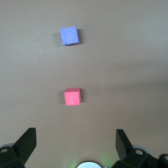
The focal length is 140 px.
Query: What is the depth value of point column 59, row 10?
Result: 54.9 centimetres.
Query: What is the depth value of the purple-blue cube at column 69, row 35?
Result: 51.2 centimetres.
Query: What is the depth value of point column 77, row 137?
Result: 67.4 centimetres.
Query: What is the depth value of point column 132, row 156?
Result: 10.1 centimetres.
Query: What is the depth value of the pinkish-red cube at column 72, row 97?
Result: 56.3 centimetres.
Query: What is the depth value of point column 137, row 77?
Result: 59.5 centimetres.
